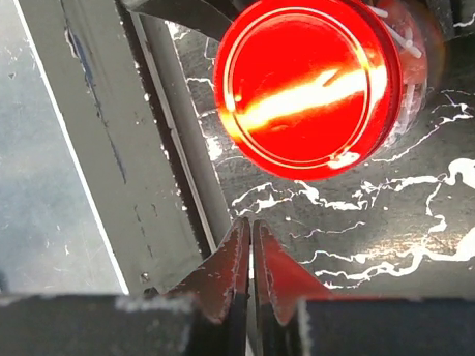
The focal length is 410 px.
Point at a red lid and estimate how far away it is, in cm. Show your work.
Position in the image: (307, 70)
Endpoints: (218, 106), (397, 61)
Apparent size = √((397 − 218)² + (106 − 61)²) = 185 px
Actual size ≈ 6.3 cm
Depth = focal length × actual size / apparent size = 410 × 6.3 / 185 = 14.0 cm
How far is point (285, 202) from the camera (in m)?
0.304
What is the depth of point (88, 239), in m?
0.444
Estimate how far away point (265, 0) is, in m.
0.129
